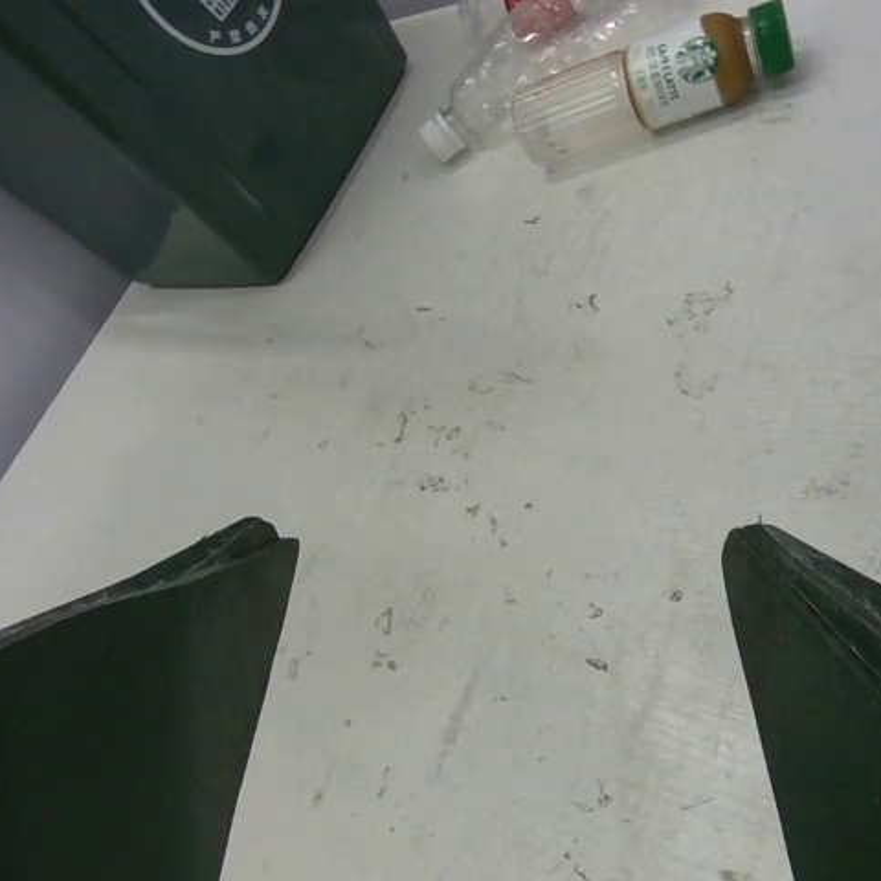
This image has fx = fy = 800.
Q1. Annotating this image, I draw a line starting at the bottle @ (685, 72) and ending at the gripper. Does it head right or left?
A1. left

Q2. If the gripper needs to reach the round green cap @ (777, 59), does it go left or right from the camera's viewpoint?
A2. right

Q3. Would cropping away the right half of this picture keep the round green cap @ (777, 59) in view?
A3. no

